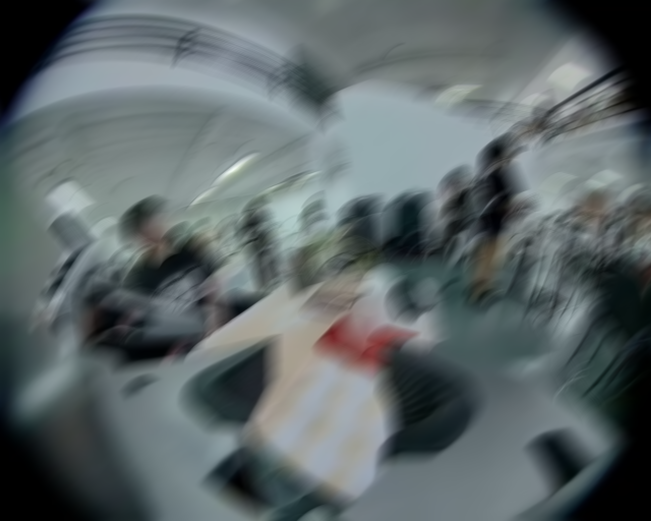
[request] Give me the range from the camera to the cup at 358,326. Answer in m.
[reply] approx. 0.30 meters
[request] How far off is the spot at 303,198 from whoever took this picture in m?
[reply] approx. 4.83 meters
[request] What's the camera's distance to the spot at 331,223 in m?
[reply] approx. 2.75 meters
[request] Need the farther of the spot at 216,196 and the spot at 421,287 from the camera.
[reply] the spot at 216,196
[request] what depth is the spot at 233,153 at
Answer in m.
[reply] approx. 2.39 meters
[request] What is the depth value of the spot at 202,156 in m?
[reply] approx. 2.00 meters
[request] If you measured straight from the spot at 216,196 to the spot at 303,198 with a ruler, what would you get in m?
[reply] approx. 2.92 meters
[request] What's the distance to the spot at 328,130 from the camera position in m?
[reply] approx. 2.52 meters
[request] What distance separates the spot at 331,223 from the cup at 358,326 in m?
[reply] approx. 2.61 meters
